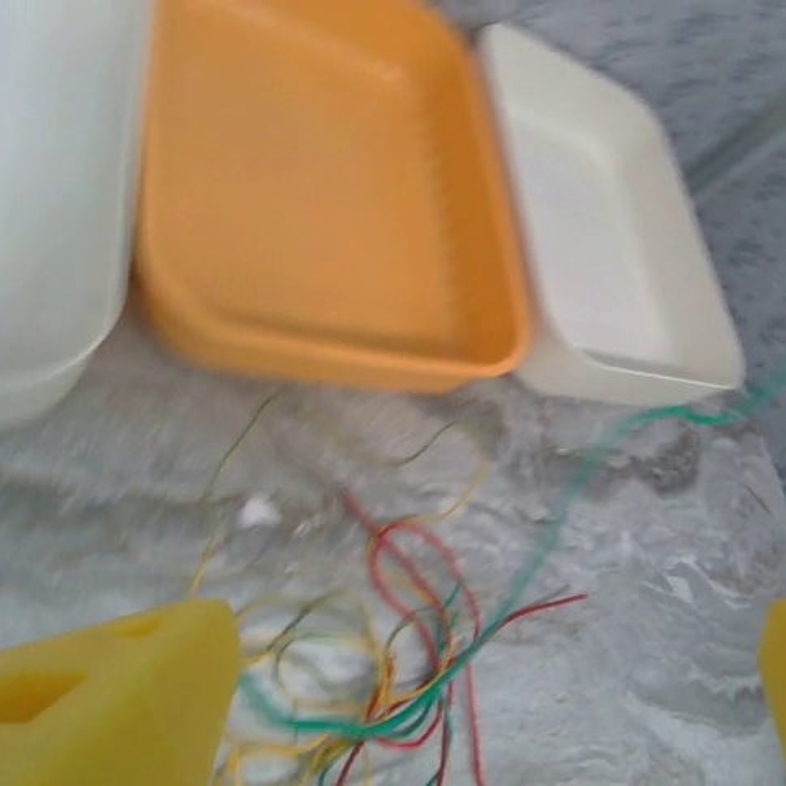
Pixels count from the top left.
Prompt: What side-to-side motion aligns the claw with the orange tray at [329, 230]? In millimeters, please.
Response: 123 left

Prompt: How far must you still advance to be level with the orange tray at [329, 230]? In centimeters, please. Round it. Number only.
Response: 40

